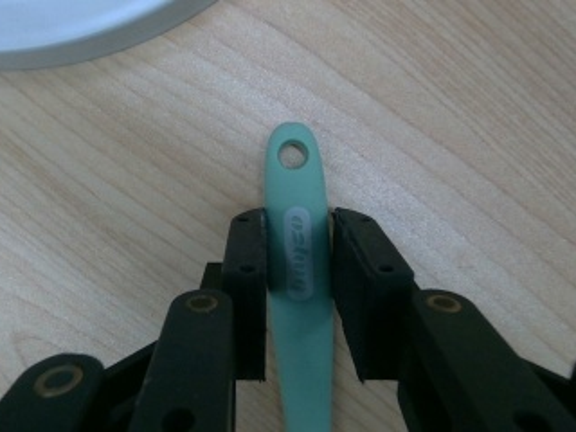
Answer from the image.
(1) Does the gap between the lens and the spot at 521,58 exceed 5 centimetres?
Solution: Yes
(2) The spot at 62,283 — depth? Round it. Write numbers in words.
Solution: Eleven centimetres
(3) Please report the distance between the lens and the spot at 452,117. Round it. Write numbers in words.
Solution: Eleven centimetres
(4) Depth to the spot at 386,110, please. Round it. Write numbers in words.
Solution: Eleven centimetres
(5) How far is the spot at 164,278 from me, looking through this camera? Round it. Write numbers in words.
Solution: Eleven centimetres
